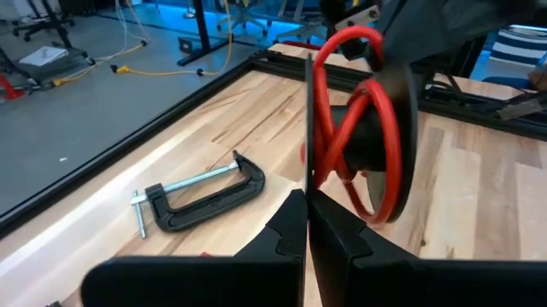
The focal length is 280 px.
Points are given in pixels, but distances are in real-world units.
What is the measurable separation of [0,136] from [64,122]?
1.330 ft

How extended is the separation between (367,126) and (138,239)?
31.6cm

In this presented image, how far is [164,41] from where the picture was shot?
3.358m

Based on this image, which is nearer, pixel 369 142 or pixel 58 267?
pixel 369 142

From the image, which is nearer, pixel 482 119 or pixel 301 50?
pixel 482 119

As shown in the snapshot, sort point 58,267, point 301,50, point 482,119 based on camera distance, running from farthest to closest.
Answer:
point 301,50
point 482,119
point 58,267

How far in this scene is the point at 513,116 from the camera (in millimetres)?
444

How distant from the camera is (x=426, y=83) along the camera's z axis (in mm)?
506

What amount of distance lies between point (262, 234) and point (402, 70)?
0.091 m

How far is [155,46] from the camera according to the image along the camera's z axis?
324.4 cm

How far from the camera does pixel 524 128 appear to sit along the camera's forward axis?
0.447 metres

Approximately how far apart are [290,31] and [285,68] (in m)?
2.617

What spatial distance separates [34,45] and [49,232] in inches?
160.74

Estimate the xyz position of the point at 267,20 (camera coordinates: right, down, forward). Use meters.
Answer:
(-0.107, -1.623, 3.297)

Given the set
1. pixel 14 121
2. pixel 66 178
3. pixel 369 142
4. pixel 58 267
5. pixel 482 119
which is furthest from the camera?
pixel 14 121

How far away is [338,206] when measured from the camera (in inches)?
3.41

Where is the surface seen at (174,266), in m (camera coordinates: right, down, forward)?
(-0.013, 0.014, 0.035)

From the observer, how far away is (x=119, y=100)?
2.307 meters

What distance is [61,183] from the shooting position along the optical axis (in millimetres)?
378

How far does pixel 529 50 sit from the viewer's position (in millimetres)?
2422

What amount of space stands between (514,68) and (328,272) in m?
3.341

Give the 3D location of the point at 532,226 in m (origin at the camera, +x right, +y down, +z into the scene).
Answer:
(0.307, 0.084, 0.327)

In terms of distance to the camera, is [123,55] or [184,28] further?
[184,28]
